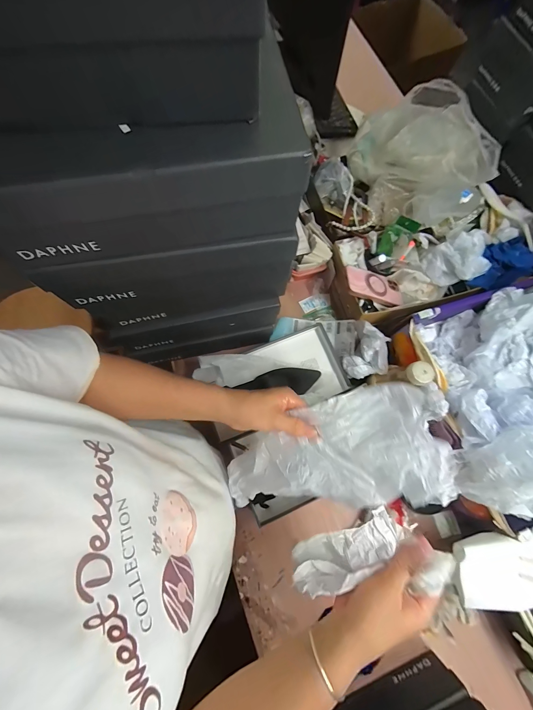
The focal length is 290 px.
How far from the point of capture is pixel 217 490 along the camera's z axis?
0.390 metres

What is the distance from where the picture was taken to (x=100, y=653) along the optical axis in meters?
0.178

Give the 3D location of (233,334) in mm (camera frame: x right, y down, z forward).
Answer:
(-67, -43, 592)

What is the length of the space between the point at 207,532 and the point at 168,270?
0.997 ft

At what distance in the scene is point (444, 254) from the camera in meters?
0.608

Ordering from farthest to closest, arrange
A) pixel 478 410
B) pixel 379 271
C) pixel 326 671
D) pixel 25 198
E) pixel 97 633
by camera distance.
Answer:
1. pixel 379 271
2. pixel 478 410
3. pixel 326 671
4. pixel 25 198
5. pixel 97 633

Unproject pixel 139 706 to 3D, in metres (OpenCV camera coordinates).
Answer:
(-0.081, 0.224, 0.184)

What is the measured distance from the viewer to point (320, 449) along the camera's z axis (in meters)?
0.378

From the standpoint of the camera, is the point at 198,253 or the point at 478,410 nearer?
the point at 198,253

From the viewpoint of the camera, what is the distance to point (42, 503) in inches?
7.45

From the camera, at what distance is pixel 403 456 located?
0.334 metres

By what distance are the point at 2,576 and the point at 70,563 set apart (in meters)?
0.037

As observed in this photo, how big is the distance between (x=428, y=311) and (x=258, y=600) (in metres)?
0.633

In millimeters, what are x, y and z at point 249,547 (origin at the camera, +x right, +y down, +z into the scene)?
(-34, 379, 568)

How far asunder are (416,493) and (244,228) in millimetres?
360

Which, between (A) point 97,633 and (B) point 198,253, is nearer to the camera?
(A) point 97,633

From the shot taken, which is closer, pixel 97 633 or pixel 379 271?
pixel 97 633

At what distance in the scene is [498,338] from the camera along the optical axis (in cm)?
50.8

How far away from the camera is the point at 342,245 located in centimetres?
63.5

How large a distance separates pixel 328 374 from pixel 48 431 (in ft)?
1.720

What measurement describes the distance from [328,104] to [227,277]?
0.715 metres

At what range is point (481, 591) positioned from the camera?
1.596 feet

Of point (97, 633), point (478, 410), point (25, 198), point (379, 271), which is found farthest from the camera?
point (379, 271)
